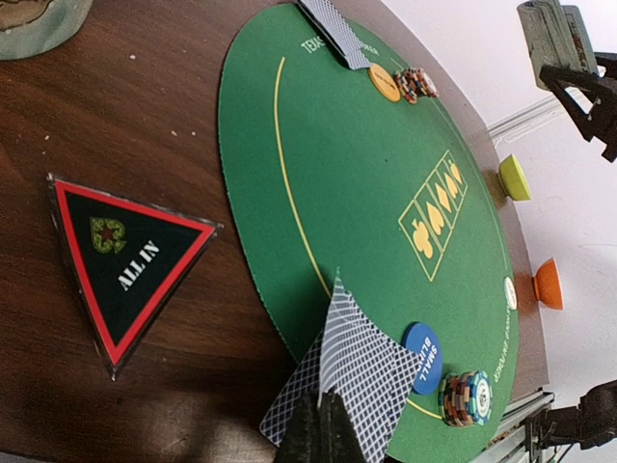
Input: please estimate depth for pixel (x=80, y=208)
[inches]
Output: 3 in.
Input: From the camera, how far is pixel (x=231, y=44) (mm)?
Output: 171 mm.
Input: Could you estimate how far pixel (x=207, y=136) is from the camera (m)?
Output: 0.14 m.
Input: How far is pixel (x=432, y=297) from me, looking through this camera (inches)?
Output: 9 in.
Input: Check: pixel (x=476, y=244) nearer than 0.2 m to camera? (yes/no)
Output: No.
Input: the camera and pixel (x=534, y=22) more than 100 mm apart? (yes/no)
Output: Yes.
